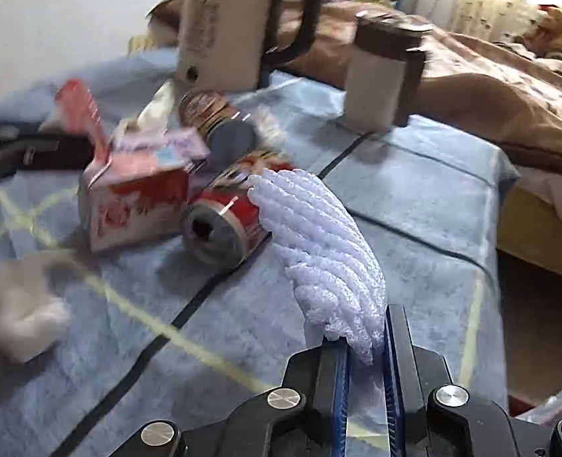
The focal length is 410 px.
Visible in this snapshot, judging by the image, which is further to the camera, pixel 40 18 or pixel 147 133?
pixel 40 18

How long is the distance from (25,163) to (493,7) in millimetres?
3001

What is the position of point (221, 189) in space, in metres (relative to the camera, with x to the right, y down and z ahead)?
(-0.036, -0.023, 0.246)

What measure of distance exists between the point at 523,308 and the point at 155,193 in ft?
3.320

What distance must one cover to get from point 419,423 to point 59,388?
179mm

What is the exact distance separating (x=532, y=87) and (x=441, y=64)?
1.474 ft

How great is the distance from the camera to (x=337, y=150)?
413 millimetres

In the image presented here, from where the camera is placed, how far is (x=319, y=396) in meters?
0.085

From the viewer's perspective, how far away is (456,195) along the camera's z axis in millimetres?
367

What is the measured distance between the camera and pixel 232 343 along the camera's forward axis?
21.4 centimetres

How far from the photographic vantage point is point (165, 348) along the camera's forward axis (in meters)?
0.204

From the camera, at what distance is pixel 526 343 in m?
0.844

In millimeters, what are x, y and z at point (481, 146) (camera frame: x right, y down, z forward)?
(265, -111, 491)

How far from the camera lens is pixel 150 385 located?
186 mm

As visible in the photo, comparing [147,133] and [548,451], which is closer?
[548,451]

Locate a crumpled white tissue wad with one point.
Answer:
(22,309)

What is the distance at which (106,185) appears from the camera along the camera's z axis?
22.9cm

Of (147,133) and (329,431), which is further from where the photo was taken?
(147,133)

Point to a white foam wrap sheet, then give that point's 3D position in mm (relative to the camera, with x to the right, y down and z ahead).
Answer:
[325,263], at (13, 10, 122)
